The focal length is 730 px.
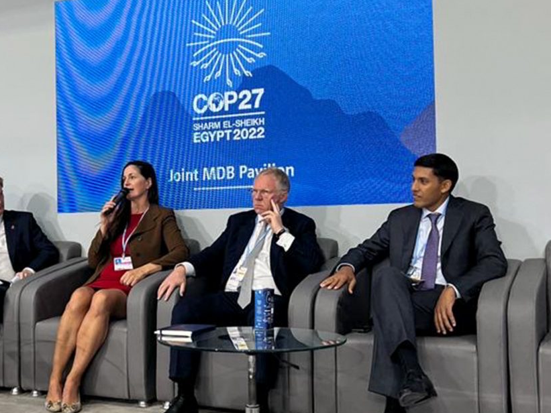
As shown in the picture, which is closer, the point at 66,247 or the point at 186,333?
the point at 186,333

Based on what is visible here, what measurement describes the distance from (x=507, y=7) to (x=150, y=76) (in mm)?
2250

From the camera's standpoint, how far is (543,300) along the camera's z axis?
3435 mm

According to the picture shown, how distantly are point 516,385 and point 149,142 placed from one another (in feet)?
9.15

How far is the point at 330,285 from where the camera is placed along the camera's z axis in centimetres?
353

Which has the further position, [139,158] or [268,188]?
[139,158]

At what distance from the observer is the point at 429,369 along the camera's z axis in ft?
10.7

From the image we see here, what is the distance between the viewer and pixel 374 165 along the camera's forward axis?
14.0 ft

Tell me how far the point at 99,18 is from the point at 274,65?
53.2 inches

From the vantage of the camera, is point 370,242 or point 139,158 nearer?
point 370,242

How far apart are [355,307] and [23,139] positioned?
285 cm

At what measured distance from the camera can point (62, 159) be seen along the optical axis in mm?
5068

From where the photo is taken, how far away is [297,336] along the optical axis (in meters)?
2.75

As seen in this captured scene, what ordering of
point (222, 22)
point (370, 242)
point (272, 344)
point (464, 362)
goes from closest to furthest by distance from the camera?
point (272, 344), point (464, 362), point (370, 242), point (222, 22)

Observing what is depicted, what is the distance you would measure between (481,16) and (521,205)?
1.06 meters

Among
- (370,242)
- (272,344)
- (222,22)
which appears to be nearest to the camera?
(272,344)

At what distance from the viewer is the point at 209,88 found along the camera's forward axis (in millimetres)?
4698

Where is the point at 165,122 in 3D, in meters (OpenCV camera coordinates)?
(-0.73, -0.56, 4.81)

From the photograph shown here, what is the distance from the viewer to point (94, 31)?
16.4 feet

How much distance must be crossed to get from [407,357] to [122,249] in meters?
1.95

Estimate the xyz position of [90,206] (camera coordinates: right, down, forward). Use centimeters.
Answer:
(-126, 0, 495)

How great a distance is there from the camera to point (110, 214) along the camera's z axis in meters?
4.39

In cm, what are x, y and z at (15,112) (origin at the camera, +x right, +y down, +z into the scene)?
(-188, -68, 523)
